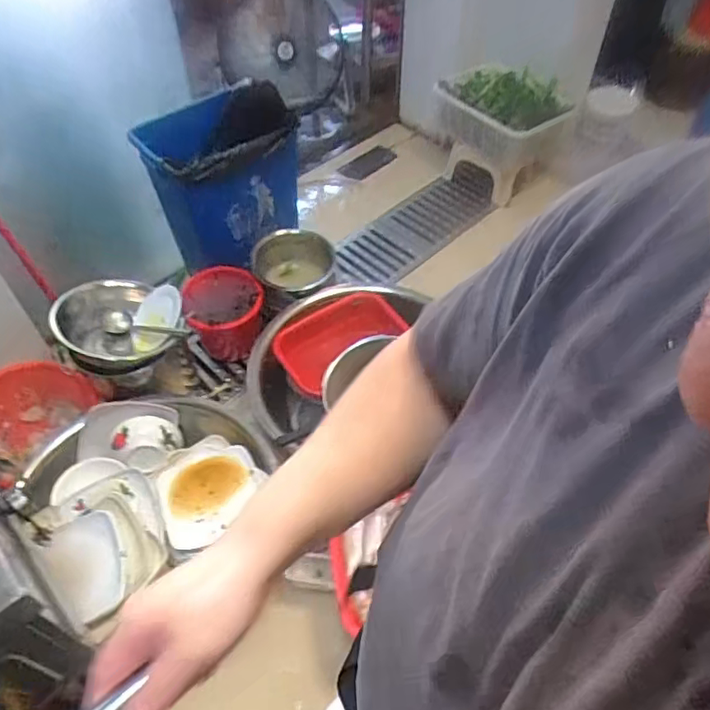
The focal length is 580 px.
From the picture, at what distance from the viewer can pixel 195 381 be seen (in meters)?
1.762

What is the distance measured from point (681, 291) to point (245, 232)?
1.641 metres

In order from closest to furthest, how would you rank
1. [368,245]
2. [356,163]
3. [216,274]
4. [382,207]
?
[216,274]
[368,245]
[356,163]
[382,207]

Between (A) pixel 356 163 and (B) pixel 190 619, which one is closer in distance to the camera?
(B) pixel 190 619

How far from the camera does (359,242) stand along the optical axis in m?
2.037

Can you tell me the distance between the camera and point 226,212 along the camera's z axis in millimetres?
1666

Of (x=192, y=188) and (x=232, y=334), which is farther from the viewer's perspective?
(x=232, y=334)

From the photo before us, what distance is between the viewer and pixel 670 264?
9.29 inches

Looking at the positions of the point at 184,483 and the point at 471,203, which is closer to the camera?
the point at 184,483

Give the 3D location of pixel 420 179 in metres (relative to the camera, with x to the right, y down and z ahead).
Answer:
(0.311, -0.831, 2.759)

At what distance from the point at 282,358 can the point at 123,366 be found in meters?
0.417

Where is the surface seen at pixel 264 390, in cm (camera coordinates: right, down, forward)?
(-23.6, 9.2, 152.1)

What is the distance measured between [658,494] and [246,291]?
1604 mm

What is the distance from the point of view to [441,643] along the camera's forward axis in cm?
31.3

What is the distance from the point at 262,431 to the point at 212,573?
1.096 m

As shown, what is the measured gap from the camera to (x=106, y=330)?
1.569 meters

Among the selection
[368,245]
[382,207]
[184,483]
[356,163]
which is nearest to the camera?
[184,483]

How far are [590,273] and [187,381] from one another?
1.608 m

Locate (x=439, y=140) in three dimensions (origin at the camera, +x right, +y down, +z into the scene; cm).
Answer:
(38.3, -97.4, 263.7)

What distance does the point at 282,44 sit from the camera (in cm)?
193.9

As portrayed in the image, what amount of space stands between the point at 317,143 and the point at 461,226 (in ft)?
2.284

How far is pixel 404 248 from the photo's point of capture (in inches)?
81.77

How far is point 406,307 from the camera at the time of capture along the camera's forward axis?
1811mm
